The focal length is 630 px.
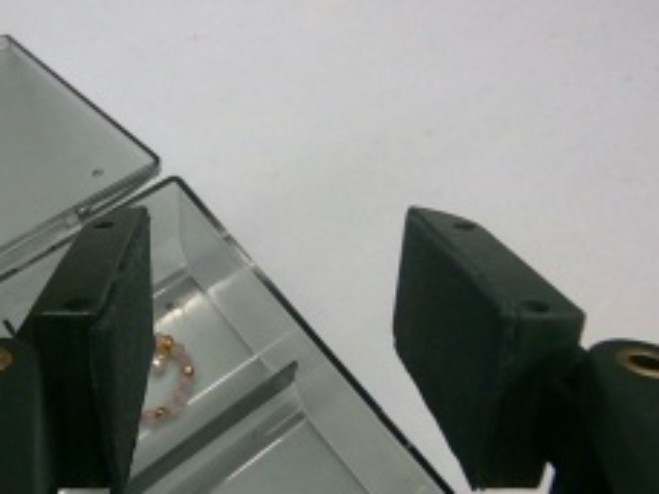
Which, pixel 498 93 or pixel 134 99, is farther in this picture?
pixel 498 93

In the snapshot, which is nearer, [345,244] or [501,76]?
[345,244]

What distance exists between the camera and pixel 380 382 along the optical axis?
8.18 inches

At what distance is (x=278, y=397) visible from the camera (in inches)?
7.65

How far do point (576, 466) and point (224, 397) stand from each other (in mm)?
130

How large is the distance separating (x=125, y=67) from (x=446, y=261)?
209 mm

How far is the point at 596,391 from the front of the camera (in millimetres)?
77

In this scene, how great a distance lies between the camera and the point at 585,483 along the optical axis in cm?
7.8

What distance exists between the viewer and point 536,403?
3.34 inches

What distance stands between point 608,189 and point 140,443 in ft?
0.671

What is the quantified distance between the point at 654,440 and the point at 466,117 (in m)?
0.224

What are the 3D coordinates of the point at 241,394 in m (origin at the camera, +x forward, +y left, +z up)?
(0.194, 0.028, -0.046)

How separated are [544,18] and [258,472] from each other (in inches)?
9.90

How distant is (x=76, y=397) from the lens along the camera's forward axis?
0.231ft

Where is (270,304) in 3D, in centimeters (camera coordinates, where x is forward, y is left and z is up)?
(17.1, 1.7, -1.6)

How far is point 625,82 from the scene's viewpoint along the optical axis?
0.304 m

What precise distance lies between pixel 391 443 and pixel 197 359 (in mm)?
71

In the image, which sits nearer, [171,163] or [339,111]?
[171,163]

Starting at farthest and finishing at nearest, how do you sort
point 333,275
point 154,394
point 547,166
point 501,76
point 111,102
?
1. point 501,76
2. point 547,166
3. point 111,102
4. point 333,275
5. point 154,394

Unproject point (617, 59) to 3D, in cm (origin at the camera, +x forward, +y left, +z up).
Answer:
(31.2, -12.7, 8.4)

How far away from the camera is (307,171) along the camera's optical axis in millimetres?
248

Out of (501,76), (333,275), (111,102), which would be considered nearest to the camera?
(333,275)

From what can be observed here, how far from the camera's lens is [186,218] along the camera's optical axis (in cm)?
18.7
